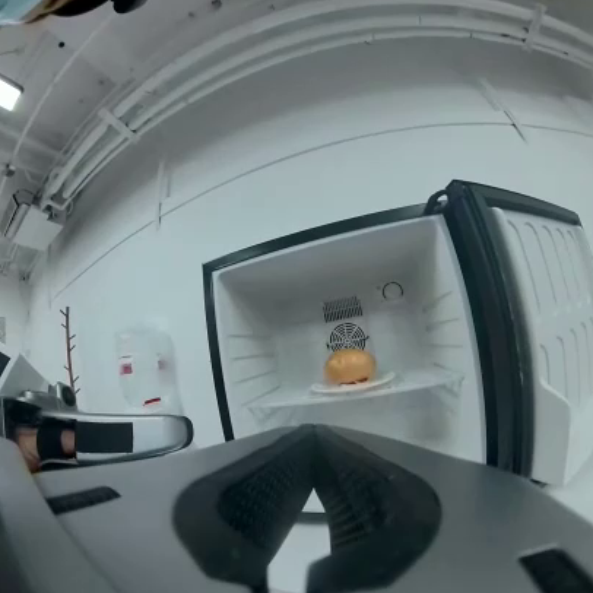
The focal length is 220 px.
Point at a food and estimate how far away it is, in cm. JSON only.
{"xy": [346, 367], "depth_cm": 37.1}
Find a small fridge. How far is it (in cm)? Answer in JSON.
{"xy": [471, 291], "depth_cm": 25.9}
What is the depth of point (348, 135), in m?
1.074
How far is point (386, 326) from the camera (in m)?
0.486
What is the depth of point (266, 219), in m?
1.129
